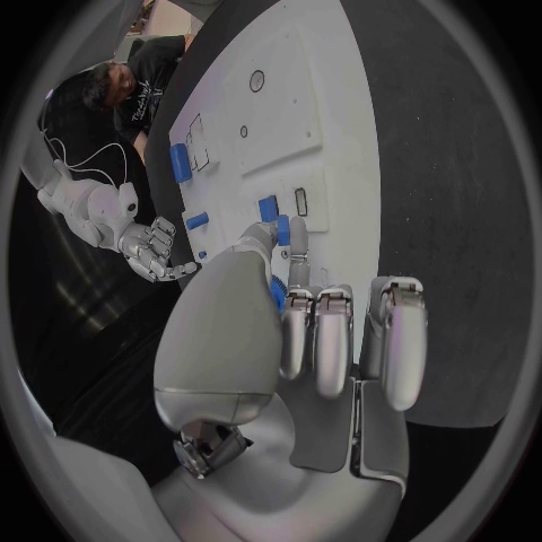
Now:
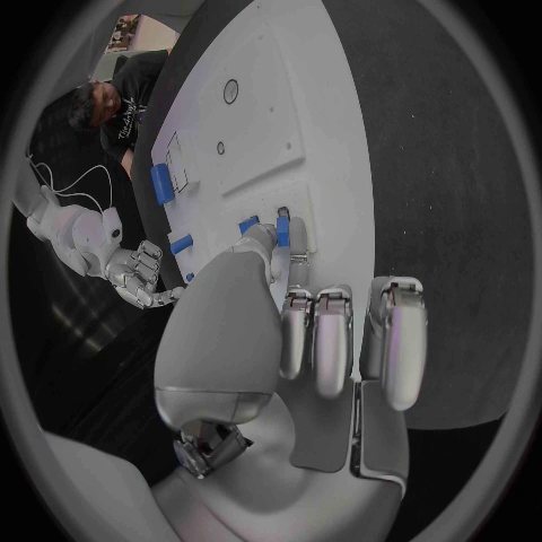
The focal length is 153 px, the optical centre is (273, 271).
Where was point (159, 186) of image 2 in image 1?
[178, 165]
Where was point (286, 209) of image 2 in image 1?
[302, 190]
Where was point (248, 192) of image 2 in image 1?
[268, 174]
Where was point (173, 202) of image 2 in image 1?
[189, 182]
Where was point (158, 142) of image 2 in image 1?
[178, 123]
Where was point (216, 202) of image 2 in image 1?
[235, 182]
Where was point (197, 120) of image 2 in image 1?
[220, 104]
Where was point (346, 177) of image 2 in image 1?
[357, 166]
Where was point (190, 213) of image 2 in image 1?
[207, 192]
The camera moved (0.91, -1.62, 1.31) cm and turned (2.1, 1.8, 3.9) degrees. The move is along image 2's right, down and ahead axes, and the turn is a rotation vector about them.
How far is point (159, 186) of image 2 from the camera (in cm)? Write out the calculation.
In image 1: (178, 165)
Lens distortion: too large to triangulate
Estimated depth ≈ 21.3 cm
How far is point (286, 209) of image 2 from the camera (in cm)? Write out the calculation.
In image 1: (302, 190)
Lens distortion: too large to triangulate
Estimated depth ≈ 13.1 cm
